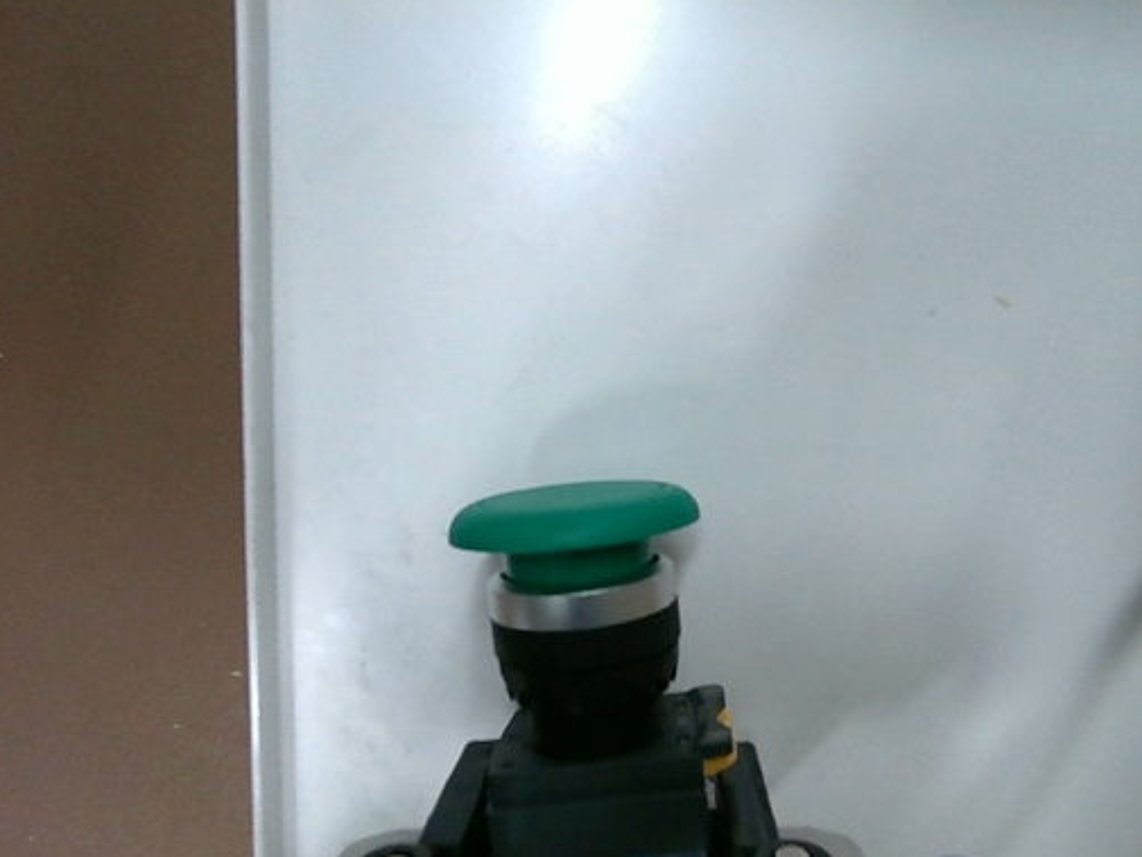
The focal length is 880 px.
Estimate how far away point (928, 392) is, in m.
0.16
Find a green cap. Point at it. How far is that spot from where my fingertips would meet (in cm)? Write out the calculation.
Where the fingertips would meet: pixel (610, 785), depth ≈ 16.4 cm
Green cap: pixel (575, 537), depth ≈ 12.3 cm
Forward = object depth − fingertip depth = 12.3 − 16.4 = -4.1 cm
Right of the fingertips ≈ -0.2 cm
Down from the fingertips ≈ -5.0 cm
Straight-line distance = √(forward² + right² + down²) = √((-4.1)² + (-0.2)² + (-5.0)²) = 6.5 cm
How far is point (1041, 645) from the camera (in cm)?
17.3
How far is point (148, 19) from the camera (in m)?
0.23
